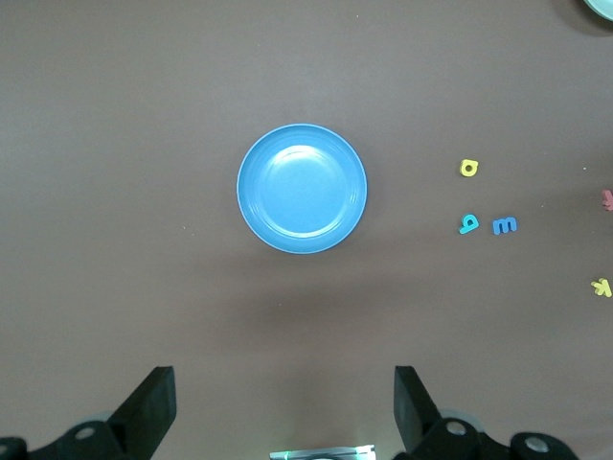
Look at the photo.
Ranking point [195, 40] and point [474, 387] by depth, the farther comes out as point [474, 387].
The z-distance from the camera to point [142, 174] is 588mm.
Measured from the camera, the closer of point [372, 164] and point [209, 422] is point [372, 164].
The depth of point [593, 414] is 658mm.
Point [382, 185] appears at a camera distance of 586mm.
